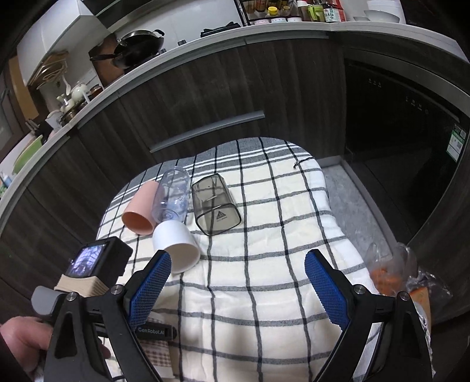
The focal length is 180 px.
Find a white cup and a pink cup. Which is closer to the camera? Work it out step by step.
White cup: pixel (177, 245), depth ~ 23.4 cm
Pink cup: pixel (138, 210), depth ~ 30.3 cm
Comparison: 23.4 < 30.3
Closer to the camera: white cup
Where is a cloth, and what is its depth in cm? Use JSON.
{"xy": [265, 235], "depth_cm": 27.5}
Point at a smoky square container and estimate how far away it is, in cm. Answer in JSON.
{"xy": [214, 204], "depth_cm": 30.8}
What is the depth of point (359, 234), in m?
0.680
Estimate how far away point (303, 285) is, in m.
0.207
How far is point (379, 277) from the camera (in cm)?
49.0
